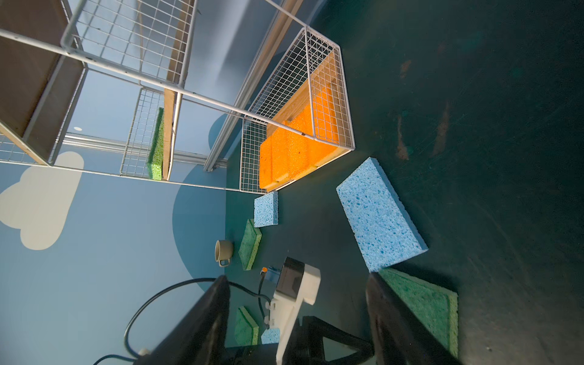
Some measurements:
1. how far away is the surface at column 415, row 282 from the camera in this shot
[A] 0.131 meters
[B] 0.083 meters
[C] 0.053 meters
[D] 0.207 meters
[D]
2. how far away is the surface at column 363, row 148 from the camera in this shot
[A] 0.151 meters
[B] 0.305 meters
[B]
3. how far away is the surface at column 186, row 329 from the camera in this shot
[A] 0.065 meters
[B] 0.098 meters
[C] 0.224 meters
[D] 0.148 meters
[A]
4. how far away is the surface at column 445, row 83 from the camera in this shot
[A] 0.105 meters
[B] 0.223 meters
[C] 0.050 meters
[B]
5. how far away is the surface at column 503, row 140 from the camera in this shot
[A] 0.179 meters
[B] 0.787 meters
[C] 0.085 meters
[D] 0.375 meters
[A]
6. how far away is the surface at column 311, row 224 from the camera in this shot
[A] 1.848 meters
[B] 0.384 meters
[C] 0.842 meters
[B]
